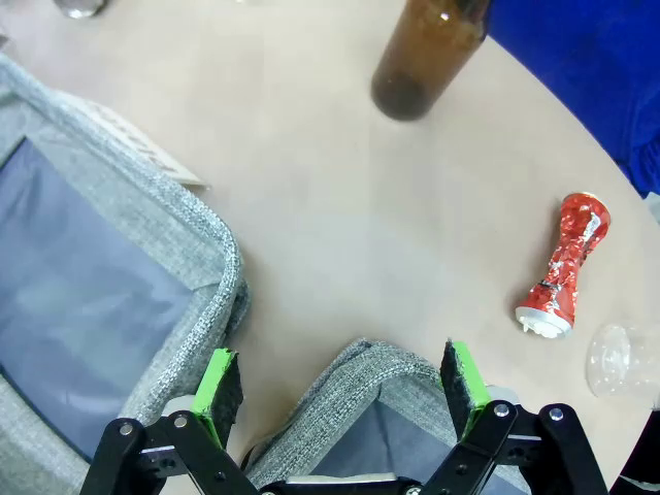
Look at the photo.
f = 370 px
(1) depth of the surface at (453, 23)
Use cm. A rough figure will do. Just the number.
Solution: 18
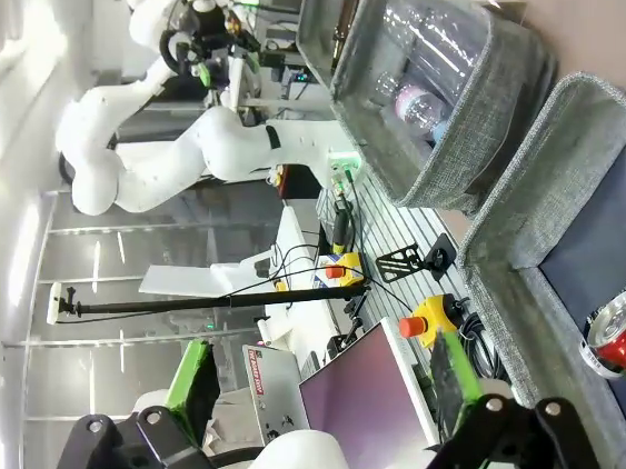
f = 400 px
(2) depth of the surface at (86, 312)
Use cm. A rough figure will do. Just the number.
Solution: 62
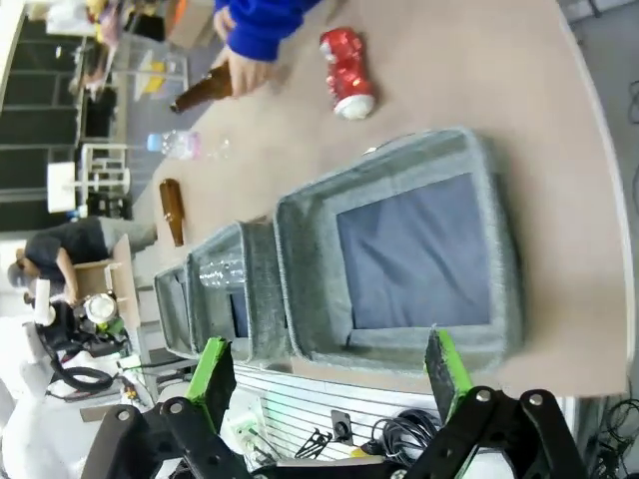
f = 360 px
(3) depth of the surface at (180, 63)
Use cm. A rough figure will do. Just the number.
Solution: 310
